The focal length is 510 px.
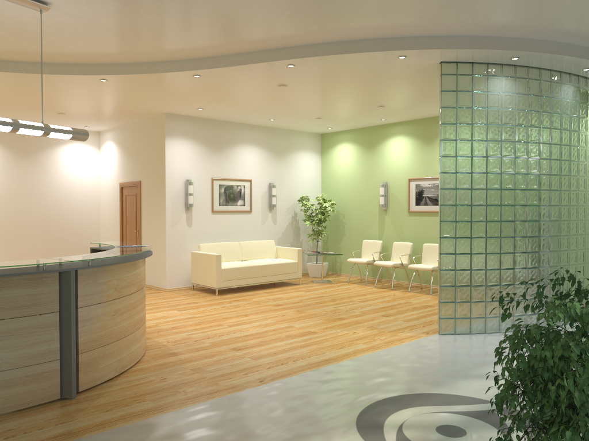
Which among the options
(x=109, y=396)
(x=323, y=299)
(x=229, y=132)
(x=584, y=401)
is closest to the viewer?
(x=584, y=401)

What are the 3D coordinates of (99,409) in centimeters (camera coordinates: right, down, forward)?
(-152, 147, 397)

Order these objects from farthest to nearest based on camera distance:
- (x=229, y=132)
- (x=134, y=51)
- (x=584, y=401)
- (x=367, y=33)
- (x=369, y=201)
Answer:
(x=369, y=201) > (x=229, y=132) > (x=134, y=51) > (x=367, y=33) > (x=584, y=401)

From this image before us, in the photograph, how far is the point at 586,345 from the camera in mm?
1414

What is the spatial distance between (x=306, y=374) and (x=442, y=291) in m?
2.32

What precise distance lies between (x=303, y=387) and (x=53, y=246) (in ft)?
28.7

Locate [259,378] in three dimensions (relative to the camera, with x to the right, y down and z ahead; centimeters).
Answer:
(-32, 145, 468)

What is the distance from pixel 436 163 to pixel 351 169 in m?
2.19

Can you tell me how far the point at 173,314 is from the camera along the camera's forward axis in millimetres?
7473

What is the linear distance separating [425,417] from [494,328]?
299cm

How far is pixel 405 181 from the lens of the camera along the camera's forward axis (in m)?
10.5

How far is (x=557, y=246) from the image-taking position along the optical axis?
22.0 ft

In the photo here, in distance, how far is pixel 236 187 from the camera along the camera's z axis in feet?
34.8

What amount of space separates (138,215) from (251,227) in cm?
232

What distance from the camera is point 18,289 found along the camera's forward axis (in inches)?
153

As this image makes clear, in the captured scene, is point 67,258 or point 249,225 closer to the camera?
point 67,258

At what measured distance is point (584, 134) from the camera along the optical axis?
6.96m

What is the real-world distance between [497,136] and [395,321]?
9.12 feet

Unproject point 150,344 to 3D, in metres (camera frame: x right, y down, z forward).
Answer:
(-1.64, 1.43, 5.84)

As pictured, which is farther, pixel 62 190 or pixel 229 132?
pixel 62 190

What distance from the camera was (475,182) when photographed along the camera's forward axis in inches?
247

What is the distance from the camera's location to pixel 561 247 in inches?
265

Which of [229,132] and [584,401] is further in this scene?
[229,132]
